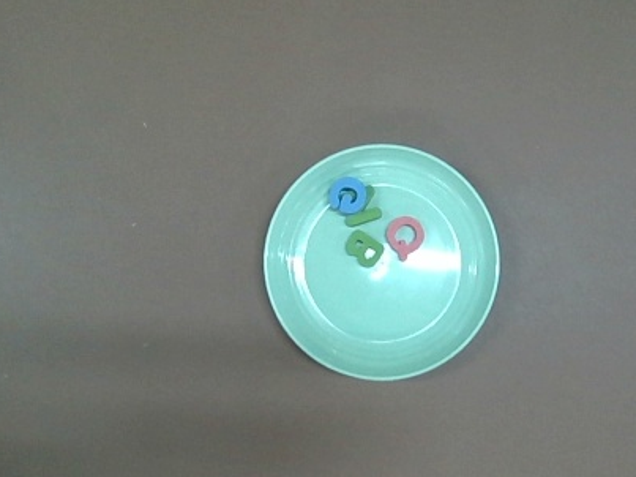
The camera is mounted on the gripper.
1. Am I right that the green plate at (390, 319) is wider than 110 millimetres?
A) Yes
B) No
A
